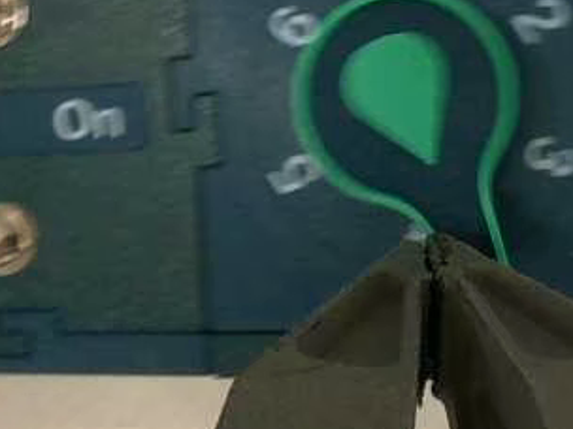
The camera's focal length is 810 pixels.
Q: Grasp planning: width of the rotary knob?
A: 2.0cm
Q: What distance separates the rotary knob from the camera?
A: 14.7cm
